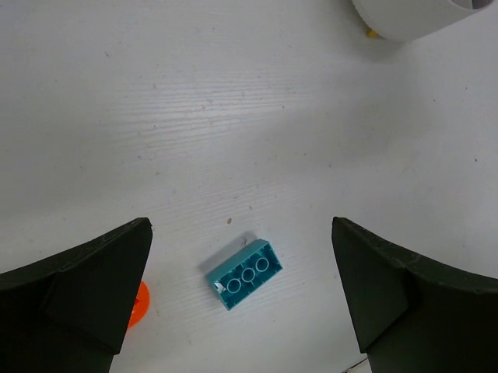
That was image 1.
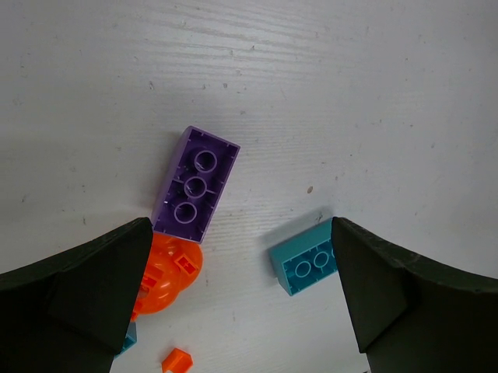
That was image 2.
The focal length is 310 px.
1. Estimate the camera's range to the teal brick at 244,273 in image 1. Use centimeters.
Estimated at 28.1 cm.
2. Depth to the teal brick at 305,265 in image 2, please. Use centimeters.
Estimated at 22.6 cm.
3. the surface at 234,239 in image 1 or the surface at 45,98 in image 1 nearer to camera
I'd say the surface at 45,98 in image 1.
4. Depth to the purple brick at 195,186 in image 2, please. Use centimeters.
Around 17.9 cm.
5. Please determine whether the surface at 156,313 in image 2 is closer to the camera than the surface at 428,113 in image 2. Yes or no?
yes
